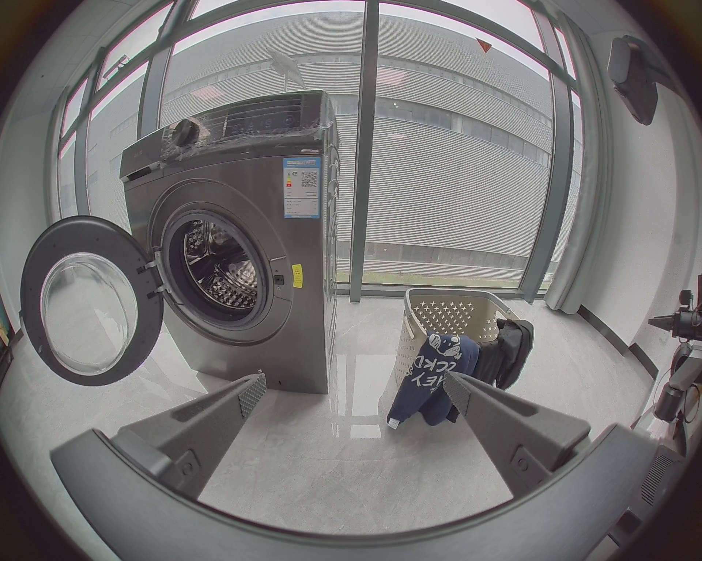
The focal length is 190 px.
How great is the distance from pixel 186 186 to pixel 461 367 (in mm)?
767

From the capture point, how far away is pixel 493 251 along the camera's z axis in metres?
1.20

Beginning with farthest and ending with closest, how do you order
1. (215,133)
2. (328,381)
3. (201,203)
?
1. (328,381)
2. (201,203)
3. (215,133)

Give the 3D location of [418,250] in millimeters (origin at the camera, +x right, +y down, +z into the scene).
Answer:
(442, -193, 1204)

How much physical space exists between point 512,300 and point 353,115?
5.709 feet

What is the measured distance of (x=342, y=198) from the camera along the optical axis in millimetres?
986

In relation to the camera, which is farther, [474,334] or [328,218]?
[474,334]

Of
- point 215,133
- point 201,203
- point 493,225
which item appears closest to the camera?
point 215,133

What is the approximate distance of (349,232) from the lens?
1.06 metres

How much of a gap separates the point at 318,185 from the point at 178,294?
0.51 metres

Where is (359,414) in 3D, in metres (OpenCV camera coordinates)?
(0.028, 0.457, 0.558)

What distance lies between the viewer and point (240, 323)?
1.526ft

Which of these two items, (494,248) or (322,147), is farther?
(494,248)

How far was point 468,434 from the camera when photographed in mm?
463

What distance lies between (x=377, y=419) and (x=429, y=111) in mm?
1498

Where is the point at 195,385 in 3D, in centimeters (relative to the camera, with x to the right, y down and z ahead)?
(-62.0, 42.1, 55.9)

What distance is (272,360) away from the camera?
52.3cm

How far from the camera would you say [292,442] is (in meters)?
0.46

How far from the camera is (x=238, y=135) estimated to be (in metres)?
0.26

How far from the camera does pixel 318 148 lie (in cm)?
28.4

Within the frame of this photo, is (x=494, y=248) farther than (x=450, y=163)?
Yes

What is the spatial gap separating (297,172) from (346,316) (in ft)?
2.82

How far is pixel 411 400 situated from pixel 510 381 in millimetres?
340
